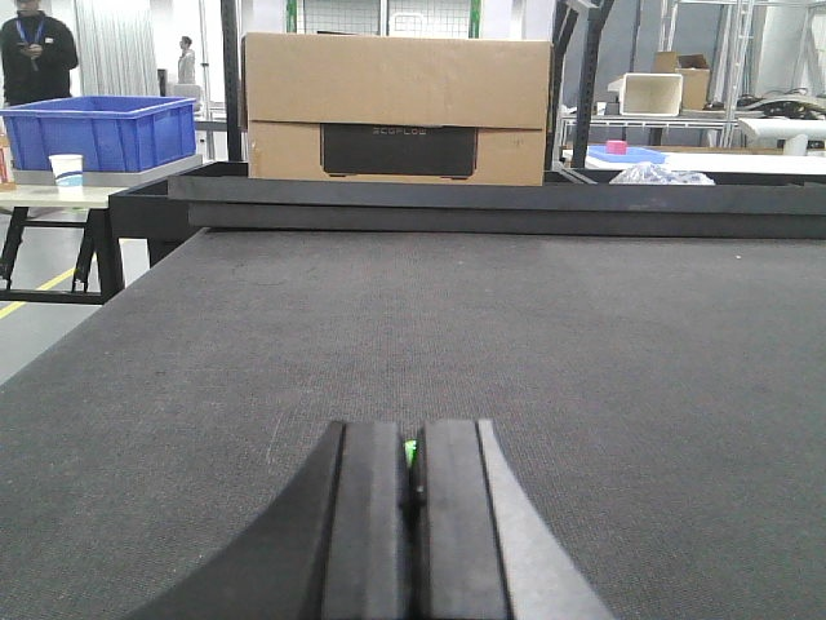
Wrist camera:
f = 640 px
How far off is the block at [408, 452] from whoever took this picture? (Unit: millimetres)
Roughly 100 mm.
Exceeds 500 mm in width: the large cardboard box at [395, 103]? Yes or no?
No.
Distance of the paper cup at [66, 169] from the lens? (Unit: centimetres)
Roughly 134.7 cm.
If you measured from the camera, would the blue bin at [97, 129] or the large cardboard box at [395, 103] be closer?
The large cardboard box.
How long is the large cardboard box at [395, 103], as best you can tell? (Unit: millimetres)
Roughly 431 mm.
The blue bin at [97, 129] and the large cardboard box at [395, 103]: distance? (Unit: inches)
Roughly 31.7 in.
